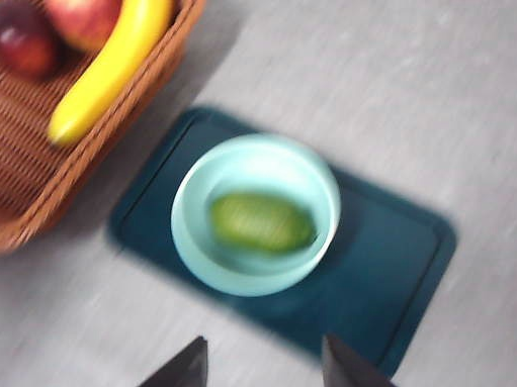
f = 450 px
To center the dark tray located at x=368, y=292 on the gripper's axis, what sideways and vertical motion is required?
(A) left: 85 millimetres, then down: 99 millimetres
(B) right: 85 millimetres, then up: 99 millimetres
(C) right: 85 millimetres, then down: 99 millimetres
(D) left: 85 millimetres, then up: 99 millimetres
C
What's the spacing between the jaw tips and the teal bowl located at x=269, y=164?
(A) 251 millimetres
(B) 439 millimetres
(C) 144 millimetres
A
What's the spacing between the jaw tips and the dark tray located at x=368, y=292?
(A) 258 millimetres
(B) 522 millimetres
A
